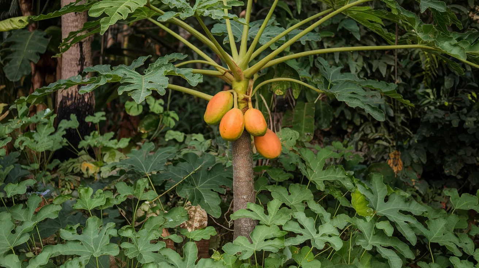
Tip to tip, the papaya leaf at pixel x=85, y=242 measures about 0.39 m.
Lengthwise, the thin branch at pixel x=343, y=50 comes in at around 0.96 m.
Tip to tip, the ripening papaya at pixel x=218, y=107 measures about 0.19 m.
Measured along its longest side, the larger of the large palmate leaf at pixel x=146, y=79 and the cluster of papaya fruit is the large palmate leaf.
The distance of the thin branch at pixel x=343, y=50 from the papaya tree trunk at pixel x=242, y=170 is about 0.78 m.
The breadth of the ripening papaya at pixel x=218, y=107 is about 0.10 m.
The papaya tree trunk at pixel x=242, y=170 sits 2.49 m from the camera.
Width-wise, the papaya tree trunk at pixel x=242, y=170 comes in at 0.10 m.
